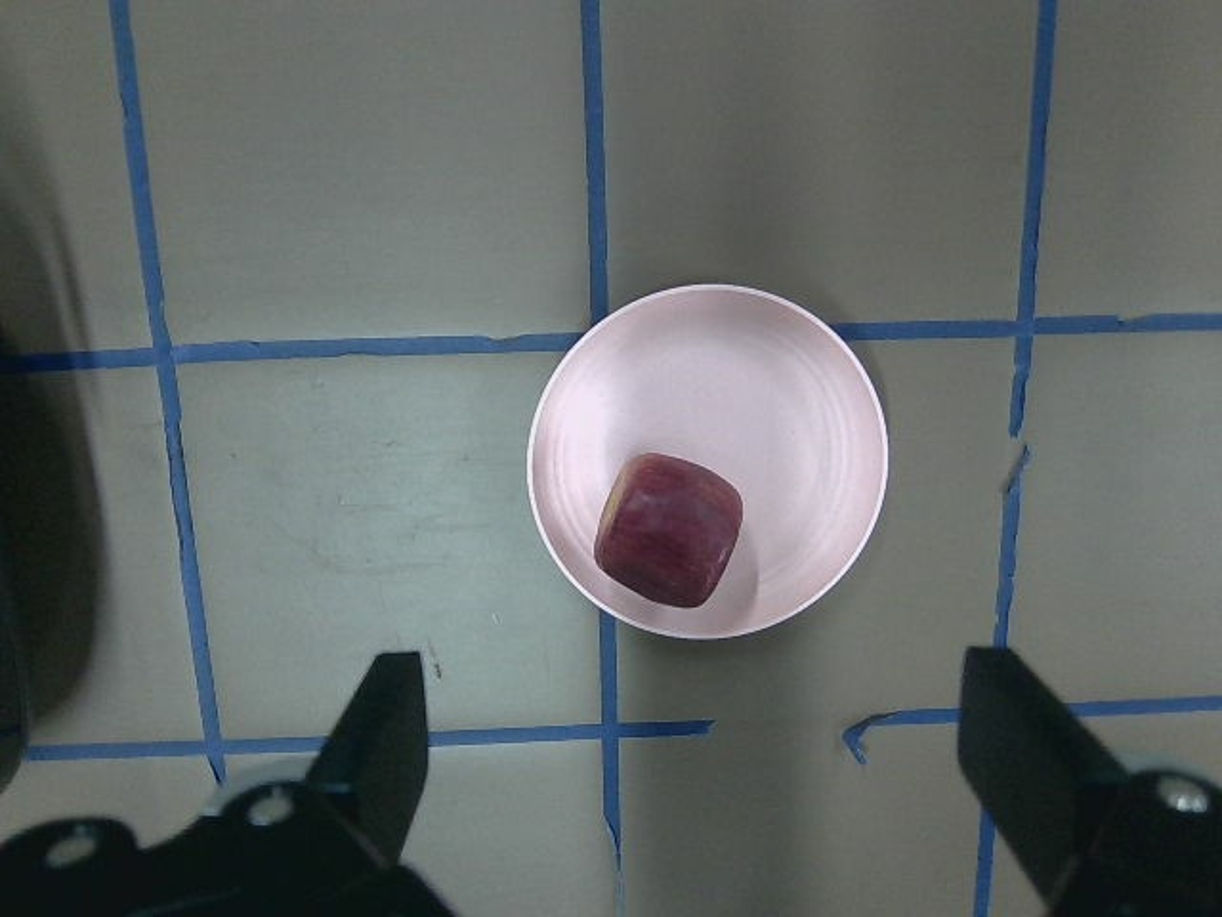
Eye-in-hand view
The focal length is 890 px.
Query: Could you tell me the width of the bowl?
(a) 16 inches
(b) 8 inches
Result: b
